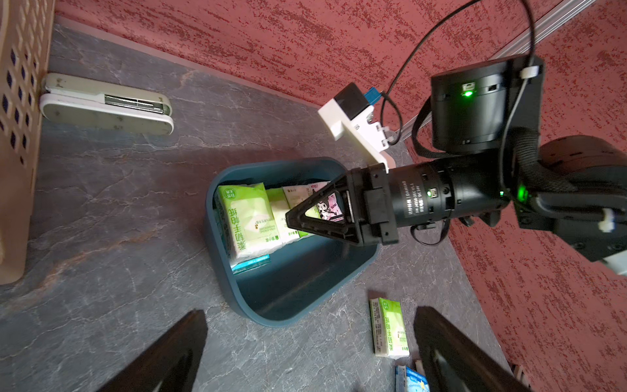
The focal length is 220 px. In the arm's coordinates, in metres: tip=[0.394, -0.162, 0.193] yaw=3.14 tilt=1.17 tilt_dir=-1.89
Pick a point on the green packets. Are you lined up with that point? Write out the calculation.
Green packets: at (247, 220)
Going straight down, the gripper lands at: (203, 338)
Offset right in the picture ≈ 0.003 m
Offset up in the picture ≈ 0.096 m
Picture right, in the arm's axes = (cos(yaw), sin(yaw)) = (cos(3.14), sin(3.14)) = (-1.000, 0.002)
Picture up, in the arm's axes = (-sin(yaw), cos(yaw)) = (-0.002, -1.000)
Move = offset right × picture right + offset up × picture up = 0.003 × (-1.000, 0.002) + 0.096 × (-0.002, -1.000) = (-0.003, -0.096) m
Target = tip + move = (0.394, -0.162) + (-0.003, -0.096) = (0.391, -0.258) m
Distance to move = √((-0.003)² + (-0.096)²) = 0.096 m
Lined up (within 0.02 m)? 0.096 ≥ 0.02, so no
